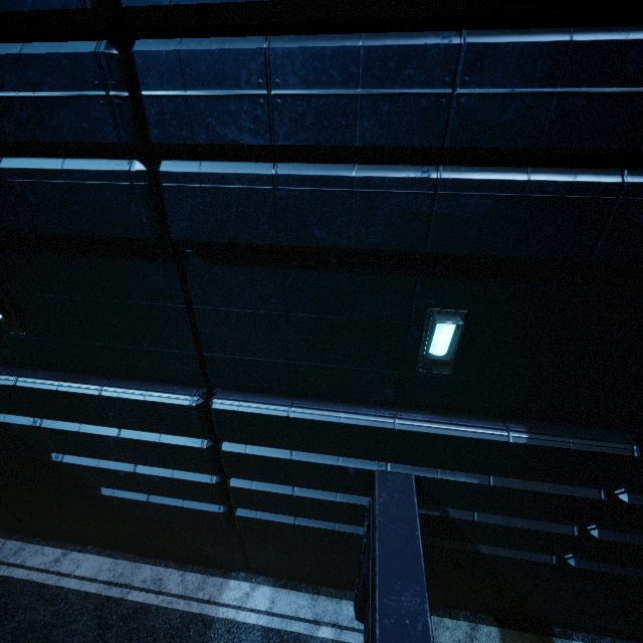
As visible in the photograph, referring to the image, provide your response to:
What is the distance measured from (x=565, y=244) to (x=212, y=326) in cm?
401

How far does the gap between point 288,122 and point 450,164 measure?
1.52m

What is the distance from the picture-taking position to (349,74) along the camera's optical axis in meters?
2.58

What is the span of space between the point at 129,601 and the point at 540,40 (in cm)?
1160

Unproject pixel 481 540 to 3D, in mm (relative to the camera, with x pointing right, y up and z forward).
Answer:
(2722, -3712, 5461)

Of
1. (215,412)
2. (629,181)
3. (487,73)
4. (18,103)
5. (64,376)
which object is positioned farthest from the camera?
(64,376)

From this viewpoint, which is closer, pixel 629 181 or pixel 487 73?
pixel 487 73

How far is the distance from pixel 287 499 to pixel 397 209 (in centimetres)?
514

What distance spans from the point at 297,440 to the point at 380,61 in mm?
4565

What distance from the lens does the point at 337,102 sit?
2.69 metres

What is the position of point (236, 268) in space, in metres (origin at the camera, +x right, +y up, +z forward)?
(-1.01, 0.63, 3.81)

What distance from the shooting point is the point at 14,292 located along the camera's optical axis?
4480mm

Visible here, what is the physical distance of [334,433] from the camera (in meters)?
4.67

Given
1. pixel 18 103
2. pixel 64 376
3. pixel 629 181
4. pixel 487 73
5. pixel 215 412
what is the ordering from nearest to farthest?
pixel 487 73
pixel 629 181
pixel 18 103
pixel 215 412
pixel 64 376

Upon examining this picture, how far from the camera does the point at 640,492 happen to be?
4566mm

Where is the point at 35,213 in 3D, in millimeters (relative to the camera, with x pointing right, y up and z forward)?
(-3190, 1205, 3588)

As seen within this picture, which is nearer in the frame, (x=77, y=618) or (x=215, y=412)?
(x=215, y=412)

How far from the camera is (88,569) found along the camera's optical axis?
7973mm

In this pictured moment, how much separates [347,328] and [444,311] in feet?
3.79

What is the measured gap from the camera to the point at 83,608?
7.31 m

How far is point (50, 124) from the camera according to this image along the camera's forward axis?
3.09 meters

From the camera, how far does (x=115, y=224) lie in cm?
352

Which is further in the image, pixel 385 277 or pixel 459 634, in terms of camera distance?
pixel 459 634
